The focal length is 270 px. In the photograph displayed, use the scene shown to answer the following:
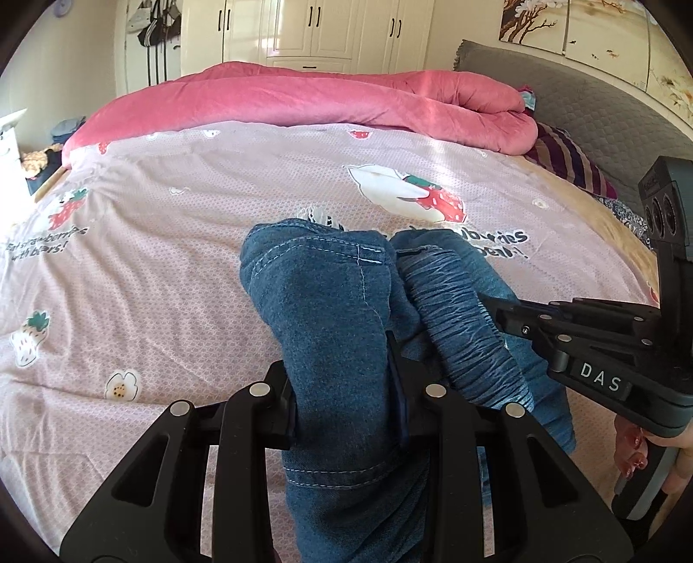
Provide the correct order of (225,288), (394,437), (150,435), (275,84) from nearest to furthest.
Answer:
(150,435) < (394,437) < (225,288) < (275,84)

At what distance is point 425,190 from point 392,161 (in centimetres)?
9.0

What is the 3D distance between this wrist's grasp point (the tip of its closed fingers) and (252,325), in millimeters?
79

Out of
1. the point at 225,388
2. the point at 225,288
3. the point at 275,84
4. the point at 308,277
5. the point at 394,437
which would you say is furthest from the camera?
the point at 275,84

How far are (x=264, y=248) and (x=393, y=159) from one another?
0.348 meters

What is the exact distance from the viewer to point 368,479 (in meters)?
0.067

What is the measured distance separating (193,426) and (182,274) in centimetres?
17.0

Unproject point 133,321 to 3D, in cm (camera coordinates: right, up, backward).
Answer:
(-16.6, -3.6, -15.7)

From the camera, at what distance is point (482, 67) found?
1.230 meters

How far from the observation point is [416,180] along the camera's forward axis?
0.347m

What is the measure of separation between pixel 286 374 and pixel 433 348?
68mm

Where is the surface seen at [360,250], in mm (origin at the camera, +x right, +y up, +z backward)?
(7, 12, -123)

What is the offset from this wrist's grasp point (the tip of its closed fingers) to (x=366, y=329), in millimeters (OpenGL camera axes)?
(7, 15, 35)

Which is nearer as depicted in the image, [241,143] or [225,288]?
[225,288]

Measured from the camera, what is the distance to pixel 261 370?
155 mm

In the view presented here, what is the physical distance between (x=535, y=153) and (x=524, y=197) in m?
0.614

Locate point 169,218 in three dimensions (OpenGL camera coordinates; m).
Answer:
(-0.195, 0.065, -0.243)

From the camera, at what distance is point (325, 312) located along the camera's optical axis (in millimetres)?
94

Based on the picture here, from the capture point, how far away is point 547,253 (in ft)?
0.921

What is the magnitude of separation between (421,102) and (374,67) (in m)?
2.135

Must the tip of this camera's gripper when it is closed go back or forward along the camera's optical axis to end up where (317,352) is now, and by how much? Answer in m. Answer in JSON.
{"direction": "back", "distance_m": 0.048}

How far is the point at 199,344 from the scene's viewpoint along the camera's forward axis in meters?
0.159

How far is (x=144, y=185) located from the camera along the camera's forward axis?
0.936 ft

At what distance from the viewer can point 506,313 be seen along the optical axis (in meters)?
0.127

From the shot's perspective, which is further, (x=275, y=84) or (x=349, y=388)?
(x=275, y=84)

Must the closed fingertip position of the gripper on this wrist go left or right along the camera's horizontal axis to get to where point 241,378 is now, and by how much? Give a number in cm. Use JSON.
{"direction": "left", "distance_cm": 6.5}

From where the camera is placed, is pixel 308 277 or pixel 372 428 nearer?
pixel 372 428
